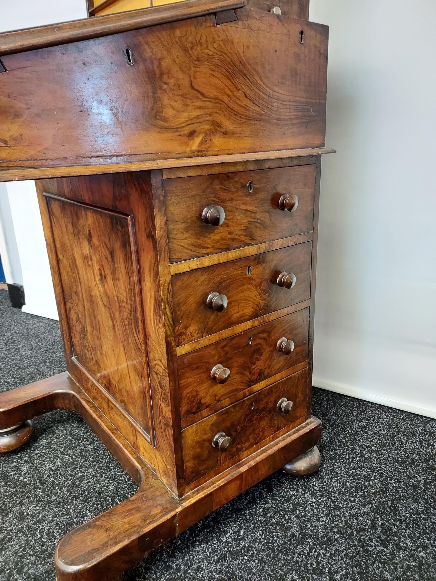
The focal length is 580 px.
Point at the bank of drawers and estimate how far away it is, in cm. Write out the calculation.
Position in the image: (234, 298)
Endpoints: (224, 468), (247, 173)
Size in pixels = √((247 − 224)² + (468 − 173)²) = 296 px
Actual size ≈ 52.3 cm
Distance = focal length × actual size / size in pixels = 580 × 52.3 / 296 = 102.5 cm
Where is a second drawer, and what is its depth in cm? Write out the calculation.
Position in the image: (239, 290)
Endpoints: (174, 315), (310, 264)
Size in pixels = √((310 − 174)² + (315 − 264)²) = 145 px
Actual size ≈ 25.3 cm
Distance = focal length × actual size / size in pixels = 580 × 25.3 / 145 = 101.2 cm
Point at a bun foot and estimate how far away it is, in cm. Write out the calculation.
Position in the image: (304, 463)
Endpoints: (286, 473), (320, 455)
Size in pixels = √((320 − 286)² + (473 − 455)²) = 38 px
Actual size ≈ 8.0 cm
Distance = focal length × actual size / size in pixels = 580 × 8.0 / 38 = 122.1 cm
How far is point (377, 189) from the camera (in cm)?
133.6
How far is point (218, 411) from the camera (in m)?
1.046
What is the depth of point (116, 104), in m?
0.831
